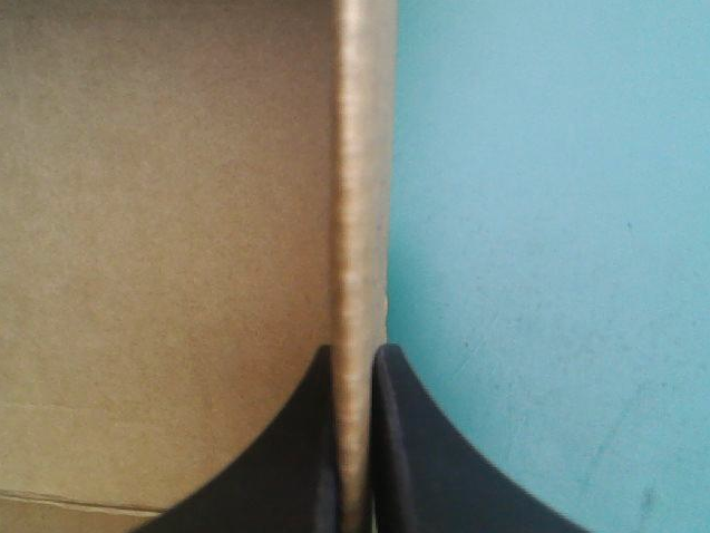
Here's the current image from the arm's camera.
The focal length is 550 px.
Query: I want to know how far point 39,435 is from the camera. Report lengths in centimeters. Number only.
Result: 20.8
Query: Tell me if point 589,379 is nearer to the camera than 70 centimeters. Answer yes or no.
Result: Yes.
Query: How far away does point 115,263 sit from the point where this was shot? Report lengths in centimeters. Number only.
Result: 19.1
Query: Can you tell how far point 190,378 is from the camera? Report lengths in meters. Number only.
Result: 0.197
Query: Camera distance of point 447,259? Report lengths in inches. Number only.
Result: 13.3
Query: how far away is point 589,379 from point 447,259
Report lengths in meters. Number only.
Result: 0.103
